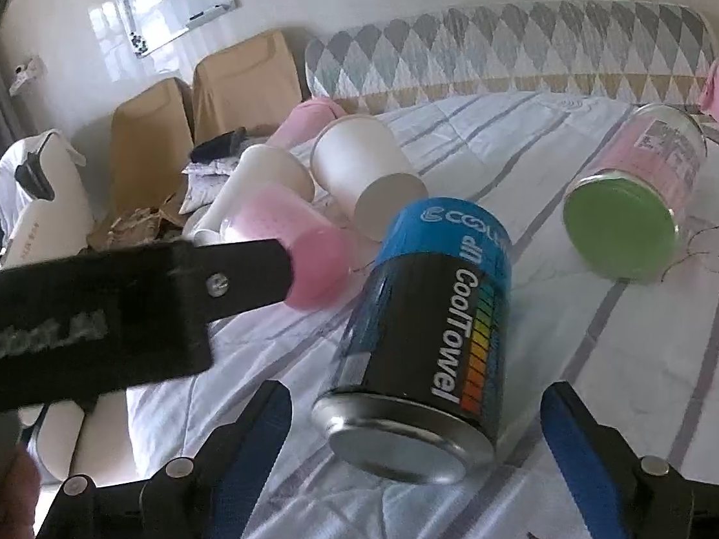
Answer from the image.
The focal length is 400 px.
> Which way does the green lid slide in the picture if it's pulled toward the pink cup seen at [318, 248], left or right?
left
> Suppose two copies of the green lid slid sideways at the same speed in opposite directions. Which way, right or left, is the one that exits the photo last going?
left
